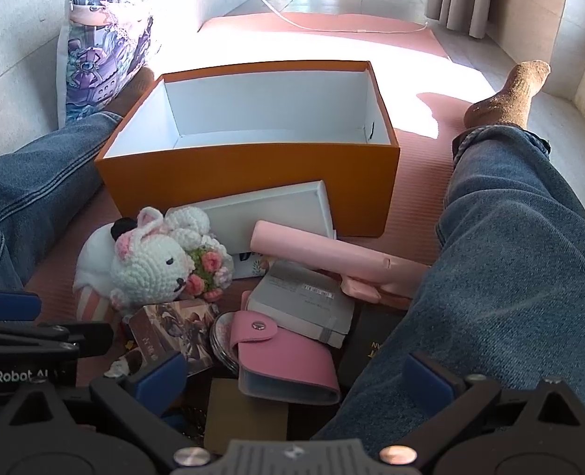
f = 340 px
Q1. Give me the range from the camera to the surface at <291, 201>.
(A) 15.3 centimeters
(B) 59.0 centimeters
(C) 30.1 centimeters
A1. C

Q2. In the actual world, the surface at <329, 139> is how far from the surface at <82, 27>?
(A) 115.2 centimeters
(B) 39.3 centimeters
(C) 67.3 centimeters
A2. B

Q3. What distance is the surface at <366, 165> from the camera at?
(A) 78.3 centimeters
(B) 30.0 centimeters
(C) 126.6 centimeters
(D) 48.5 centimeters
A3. B

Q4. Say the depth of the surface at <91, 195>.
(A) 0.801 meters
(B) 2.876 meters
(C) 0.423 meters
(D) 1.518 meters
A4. C

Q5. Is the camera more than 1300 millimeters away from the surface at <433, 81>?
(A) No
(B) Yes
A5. A

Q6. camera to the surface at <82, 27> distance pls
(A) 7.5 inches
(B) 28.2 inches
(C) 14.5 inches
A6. C

